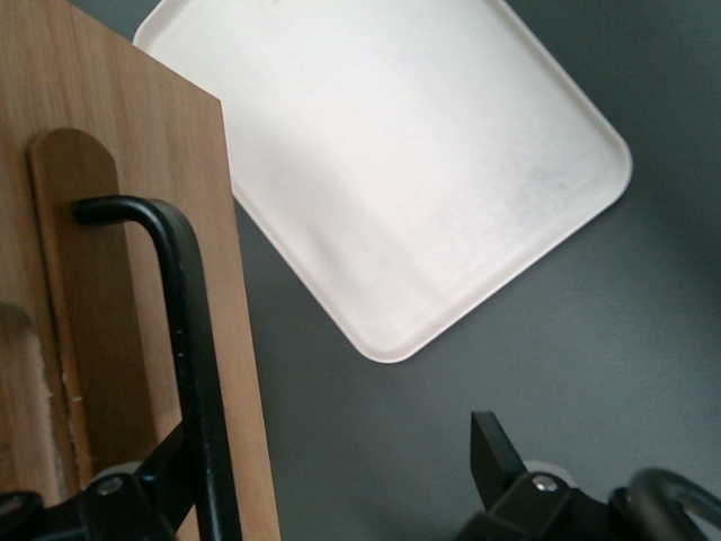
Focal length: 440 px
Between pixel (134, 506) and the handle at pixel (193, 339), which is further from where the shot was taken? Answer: It's the handle at pixel (193, 339).
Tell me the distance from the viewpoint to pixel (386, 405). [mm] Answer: I'd estimate 398 mm.
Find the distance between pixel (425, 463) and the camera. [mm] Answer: The camera is 397 mm from pixel (425, 463).
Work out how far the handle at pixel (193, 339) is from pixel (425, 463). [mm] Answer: 337 mm or so.
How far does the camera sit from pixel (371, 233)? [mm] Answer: Its depth is about 382 mm.
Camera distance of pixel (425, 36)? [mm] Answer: 357 mm or so.
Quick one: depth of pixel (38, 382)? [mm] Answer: 117 mm.
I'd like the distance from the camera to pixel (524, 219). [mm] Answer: Roughly 358 mm.
